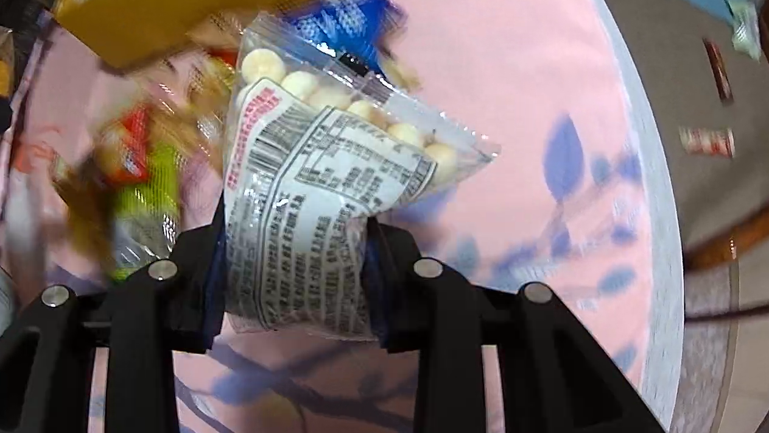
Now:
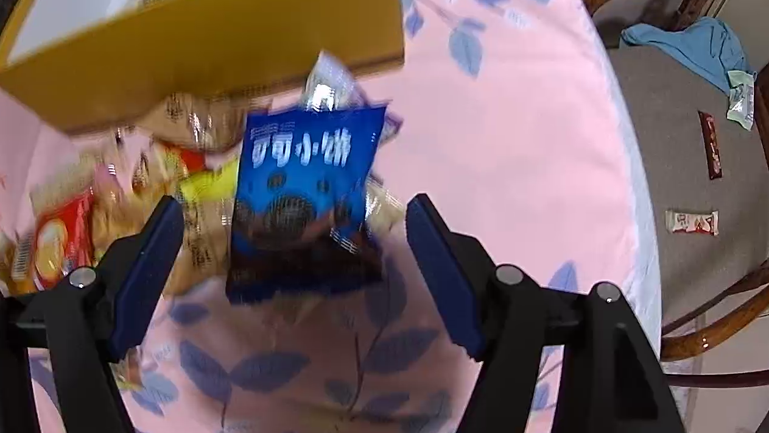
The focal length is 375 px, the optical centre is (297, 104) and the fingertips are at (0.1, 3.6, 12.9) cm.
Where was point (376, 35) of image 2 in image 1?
out of view
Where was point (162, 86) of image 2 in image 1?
[206, 10]
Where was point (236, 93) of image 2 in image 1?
[269, 6]
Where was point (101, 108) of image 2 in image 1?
[154, 36]
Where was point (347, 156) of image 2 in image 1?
[364, 29]
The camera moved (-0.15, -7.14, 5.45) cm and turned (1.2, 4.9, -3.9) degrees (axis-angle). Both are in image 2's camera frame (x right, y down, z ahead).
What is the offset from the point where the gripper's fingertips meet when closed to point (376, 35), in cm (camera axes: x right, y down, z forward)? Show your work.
Match in image 1: out of view, so can't triangulate
Depth by eye ≈ 23.7 cm
Right of the camera = (x - centre x) * depth / focal length = (376 - 297) * 23.7 / 375 = 5.0 cm
Down from the camera = (y - centre y) * depth / focal length = (35 - 104) * 23.7 / 375 = -4.4 cm
From the fingertips = (right, down, depth) - fingertips = (5.0, -4.4, 23.7) - (0.1, 3.6, 12.9) = (4.9, -8.0, 10.8) cm
Between the fingers? no
